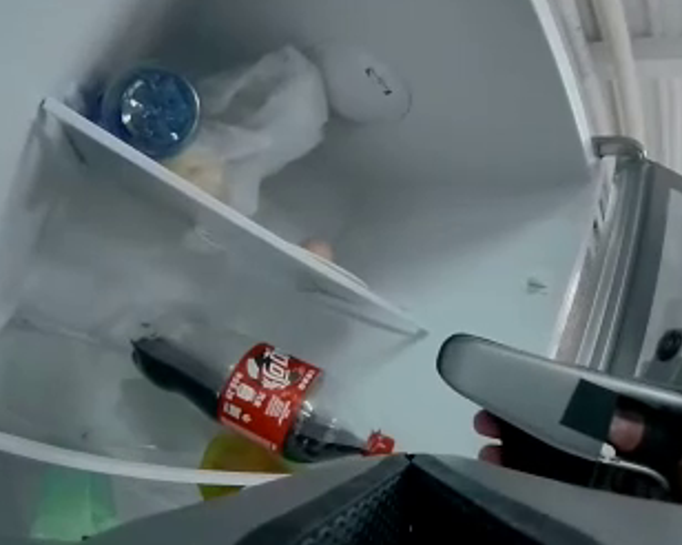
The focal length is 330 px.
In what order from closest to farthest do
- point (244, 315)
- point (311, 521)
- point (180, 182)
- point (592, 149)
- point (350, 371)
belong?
point (311, 521) < point (180, 182) < point (592, 149) < point (350, 371) < point (244, 315)

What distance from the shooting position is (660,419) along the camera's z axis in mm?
74

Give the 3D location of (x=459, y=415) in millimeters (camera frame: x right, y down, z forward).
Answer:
(124, 155, 325)

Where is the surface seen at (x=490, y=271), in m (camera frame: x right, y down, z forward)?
(0.176, -0.003, 0.369)

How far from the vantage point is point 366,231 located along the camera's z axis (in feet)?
1.869

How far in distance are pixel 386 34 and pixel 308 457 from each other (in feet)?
1.396

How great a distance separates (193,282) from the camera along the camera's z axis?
0.489 meters

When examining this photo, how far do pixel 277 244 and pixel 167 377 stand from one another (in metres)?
0.233

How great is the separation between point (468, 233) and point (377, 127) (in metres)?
0.181

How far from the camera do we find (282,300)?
573 mm

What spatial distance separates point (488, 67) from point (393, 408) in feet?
1.259

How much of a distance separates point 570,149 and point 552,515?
1.133 ft

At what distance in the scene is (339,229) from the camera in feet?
2.039

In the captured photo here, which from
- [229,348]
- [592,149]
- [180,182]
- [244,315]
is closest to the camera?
[180,182]

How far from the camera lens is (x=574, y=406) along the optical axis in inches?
3.54

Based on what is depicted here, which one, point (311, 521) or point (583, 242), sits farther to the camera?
point (583, 242)

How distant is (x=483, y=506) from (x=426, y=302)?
0.369 m

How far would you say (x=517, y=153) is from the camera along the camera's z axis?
12.87 inches

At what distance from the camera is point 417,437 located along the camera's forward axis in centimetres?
35.0

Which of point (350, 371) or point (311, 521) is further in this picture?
point (350, 371)

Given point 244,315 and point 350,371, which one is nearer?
point 350,371

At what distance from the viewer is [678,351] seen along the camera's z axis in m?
0.103

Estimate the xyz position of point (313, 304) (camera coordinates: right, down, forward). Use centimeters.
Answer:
(-4.8, 5.5, 58.0)
